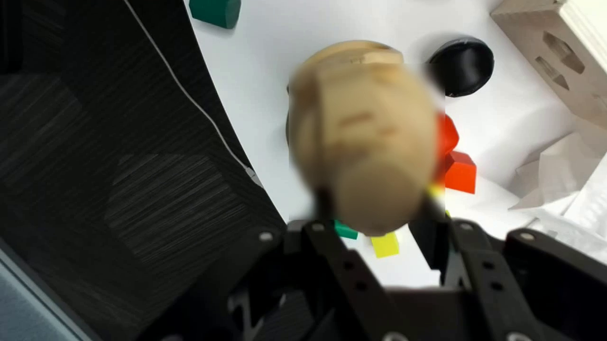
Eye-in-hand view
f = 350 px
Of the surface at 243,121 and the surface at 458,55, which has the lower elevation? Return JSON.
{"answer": "surface at 243,121"}
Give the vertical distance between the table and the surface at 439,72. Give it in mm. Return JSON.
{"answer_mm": 31}
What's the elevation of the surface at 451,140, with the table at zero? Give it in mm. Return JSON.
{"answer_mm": 31}
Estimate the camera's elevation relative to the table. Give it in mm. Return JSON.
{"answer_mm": 405}
